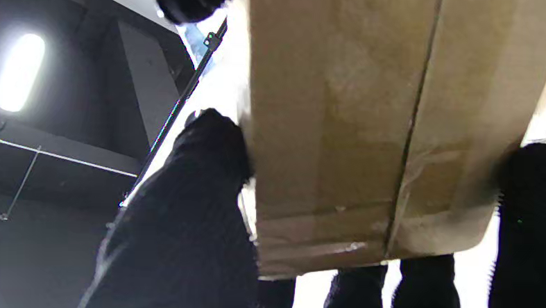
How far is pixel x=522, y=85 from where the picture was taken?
About 0.3 ft.
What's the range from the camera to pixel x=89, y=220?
About 12.0 ft.
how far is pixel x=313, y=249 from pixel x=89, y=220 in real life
About 12.9 ft.
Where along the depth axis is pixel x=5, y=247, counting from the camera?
About 10.1 ft.
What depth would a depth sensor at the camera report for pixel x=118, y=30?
About 15.0 ft.
